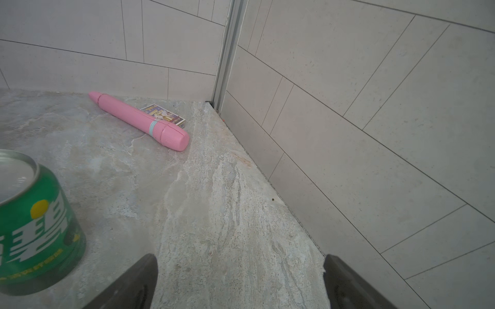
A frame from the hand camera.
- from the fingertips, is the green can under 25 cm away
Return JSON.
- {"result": true}
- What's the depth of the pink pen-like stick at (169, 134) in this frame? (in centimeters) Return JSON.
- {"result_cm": 32.8}
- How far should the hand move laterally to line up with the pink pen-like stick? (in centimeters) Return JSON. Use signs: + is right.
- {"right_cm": -13.6}
